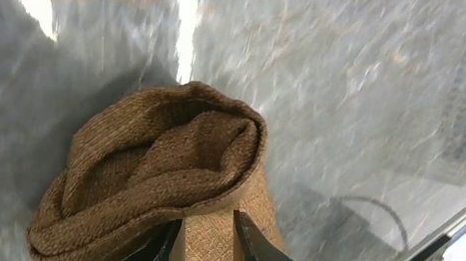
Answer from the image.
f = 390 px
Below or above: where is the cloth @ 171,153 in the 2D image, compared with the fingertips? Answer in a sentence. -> In the 2D image, the cloth @ 171,153 is above the fingertips.
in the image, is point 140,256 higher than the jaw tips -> No.
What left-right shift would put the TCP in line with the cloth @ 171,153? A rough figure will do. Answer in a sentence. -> Lining my fingers up with the cloth @ 171,153 takes a sideways move of 0.01m left.
